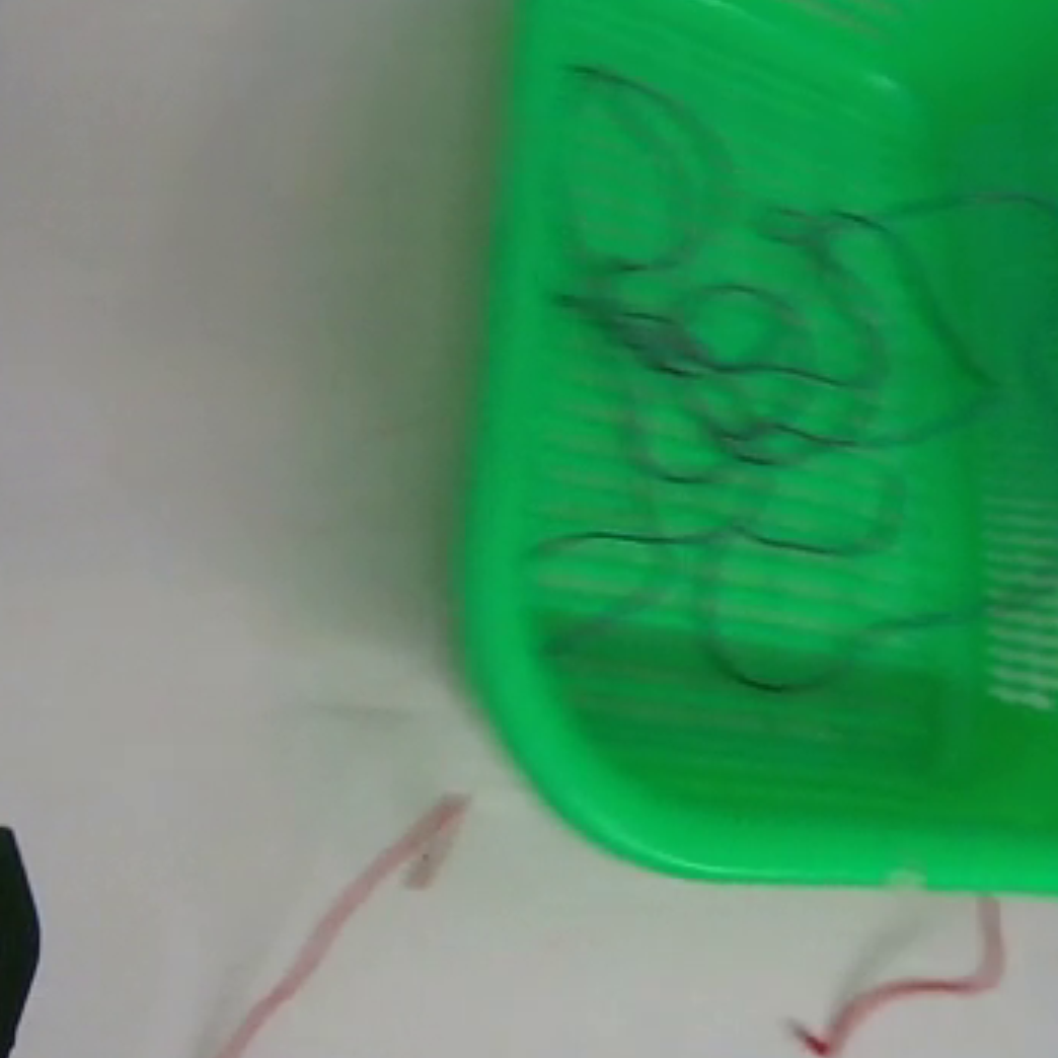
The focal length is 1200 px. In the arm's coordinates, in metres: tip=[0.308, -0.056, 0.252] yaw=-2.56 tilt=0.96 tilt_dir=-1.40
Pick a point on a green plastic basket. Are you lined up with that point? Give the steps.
Green plastic basket: at (852, 554)
Going straight down, the gripper lands at: (128, 926)
Error right in the picture ≈ 0.229 m
Error up in the picture ≈ 0.122 m
Picture right, in the arm's axes = (cos(yaw), sin(yaw)) = (cos(-2.56), sin(-2.56)) = (-0.836, -0.549)
Picture up, in the arm's axes = (-sin(yaw), cos(yaw)) = (0.549, -0.836)
Move = error right × picture right + error up × picture up = 0.229 × (-0.836, -0.549) + 0.122 × (0.549, -0.836) = (-0.124, -0.228) m
Target = tip + move = (0.308, -0.056) + (-0.124, -0.228) = (0.184, -0.284) m
Length of the move = √((-0.124)² + (-0.228)²) = 0.260 m
Lined up (within 0.02 m)? 0.260 ≥ 0.02, so no
